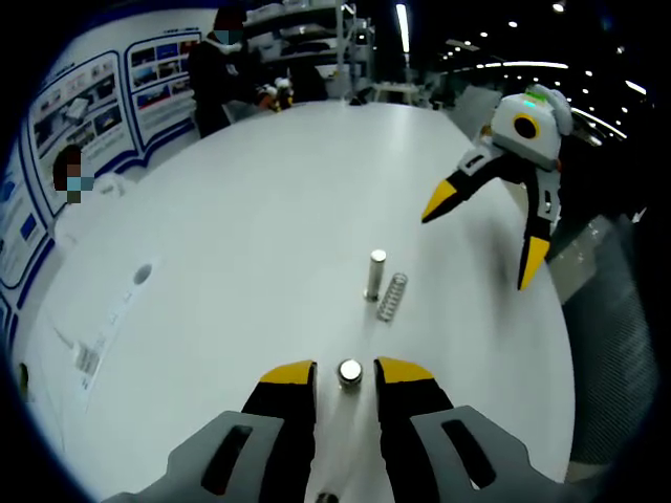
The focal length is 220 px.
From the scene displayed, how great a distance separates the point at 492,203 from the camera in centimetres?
34.5

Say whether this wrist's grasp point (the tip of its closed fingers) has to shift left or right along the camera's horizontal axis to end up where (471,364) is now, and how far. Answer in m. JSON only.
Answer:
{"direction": "right", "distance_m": 0.116}

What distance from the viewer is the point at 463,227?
292 millimetres

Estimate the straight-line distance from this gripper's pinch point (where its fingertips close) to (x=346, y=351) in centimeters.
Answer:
6.8

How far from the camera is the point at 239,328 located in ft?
0.636

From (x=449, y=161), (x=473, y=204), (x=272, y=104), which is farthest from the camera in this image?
(x=272, y=104)

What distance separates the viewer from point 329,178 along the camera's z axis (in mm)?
395

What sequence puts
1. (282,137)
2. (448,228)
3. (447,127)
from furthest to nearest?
(447,127), (282,137), (448,228)

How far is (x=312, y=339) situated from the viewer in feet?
0.618

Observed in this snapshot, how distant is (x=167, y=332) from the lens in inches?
7.18

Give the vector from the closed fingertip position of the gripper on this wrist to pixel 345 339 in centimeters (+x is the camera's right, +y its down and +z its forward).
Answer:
(0.1, 1.4, 7.3)

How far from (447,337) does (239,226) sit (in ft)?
0.991

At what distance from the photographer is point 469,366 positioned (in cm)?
16.0

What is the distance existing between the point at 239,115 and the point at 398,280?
133.5cm

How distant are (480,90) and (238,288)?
137.8 cm

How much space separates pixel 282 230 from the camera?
294 mm

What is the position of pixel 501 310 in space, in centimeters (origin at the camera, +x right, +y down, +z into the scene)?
(17.9, 6.0, 19.5)

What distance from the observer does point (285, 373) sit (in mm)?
84

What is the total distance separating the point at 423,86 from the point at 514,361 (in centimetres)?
570.6

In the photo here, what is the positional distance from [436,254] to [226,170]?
49.6cm

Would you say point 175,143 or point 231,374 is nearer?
point 231,374

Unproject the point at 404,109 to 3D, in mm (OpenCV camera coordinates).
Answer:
(384, -893, 1092)

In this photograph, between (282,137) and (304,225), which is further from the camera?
(282,137)

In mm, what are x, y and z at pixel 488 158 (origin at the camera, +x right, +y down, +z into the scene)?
(155, -104, 180)

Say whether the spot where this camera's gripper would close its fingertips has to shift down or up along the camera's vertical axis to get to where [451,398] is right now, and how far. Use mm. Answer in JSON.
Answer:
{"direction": "down", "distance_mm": 60}

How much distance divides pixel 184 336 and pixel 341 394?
0.560 feet

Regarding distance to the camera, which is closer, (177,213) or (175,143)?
(177,213)
